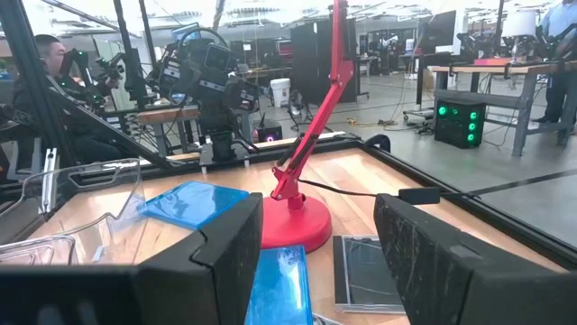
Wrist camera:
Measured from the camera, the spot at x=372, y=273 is 34.2 cm away.
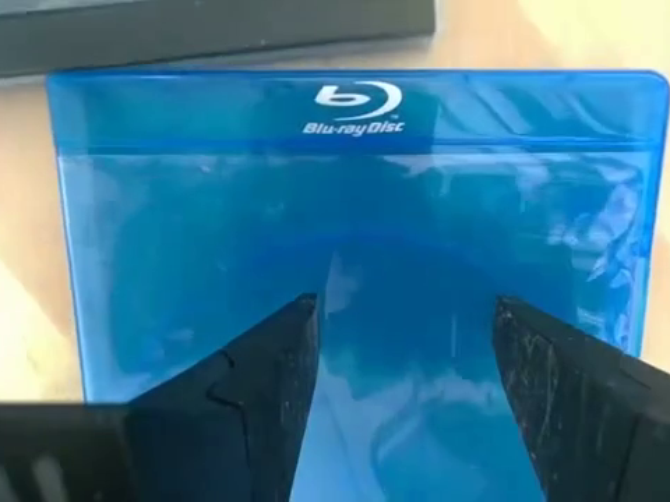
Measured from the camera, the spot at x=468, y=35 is 10.4 cm away.
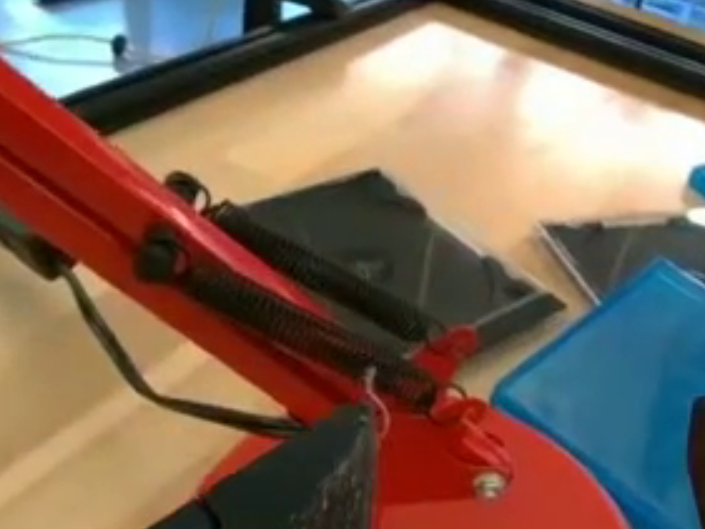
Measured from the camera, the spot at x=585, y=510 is 26.1 cm away.
